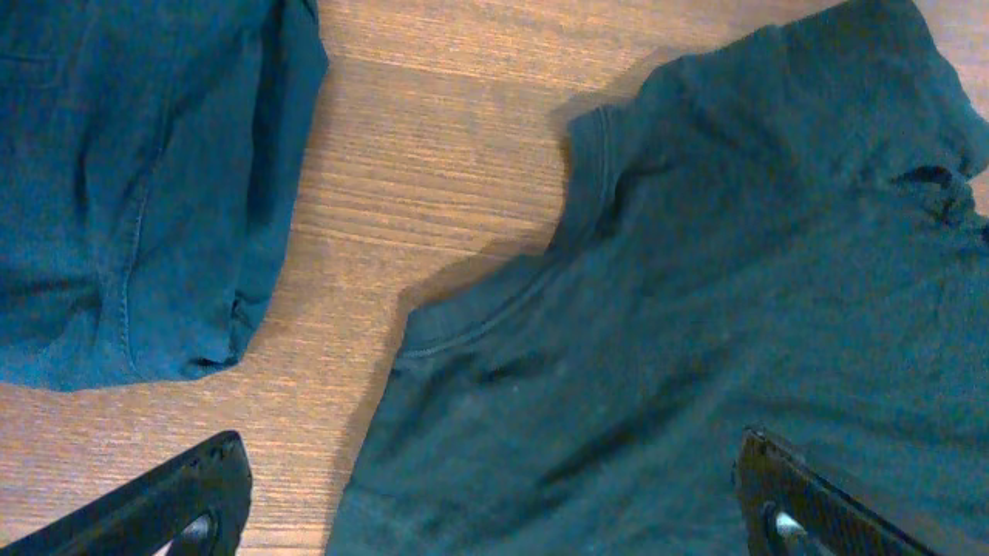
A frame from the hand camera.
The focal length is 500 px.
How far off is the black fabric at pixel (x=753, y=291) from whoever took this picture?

279mm

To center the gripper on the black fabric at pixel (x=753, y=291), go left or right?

Right

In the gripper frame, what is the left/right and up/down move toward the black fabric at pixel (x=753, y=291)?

Right by 144mm; down by 57mm

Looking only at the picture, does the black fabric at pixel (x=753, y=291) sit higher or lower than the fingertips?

Higher

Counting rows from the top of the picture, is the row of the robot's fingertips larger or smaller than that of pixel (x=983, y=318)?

Larger

